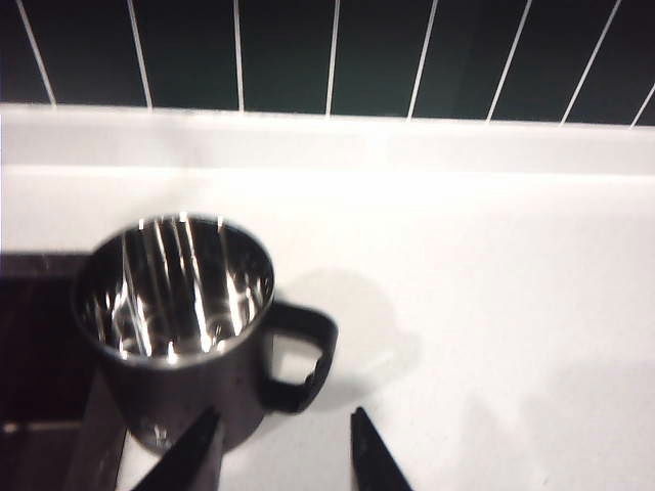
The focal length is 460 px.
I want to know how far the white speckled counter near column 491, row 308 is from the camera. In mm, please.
352 mm
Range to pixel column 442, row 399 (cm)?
29.5 cm
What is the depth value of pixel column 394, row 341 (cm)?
32.3 cm
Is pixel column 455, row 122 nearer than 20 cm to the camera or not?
No
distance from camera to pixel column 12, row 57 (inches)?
14.2 in
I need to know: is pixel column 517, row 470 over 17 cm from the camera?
Yes
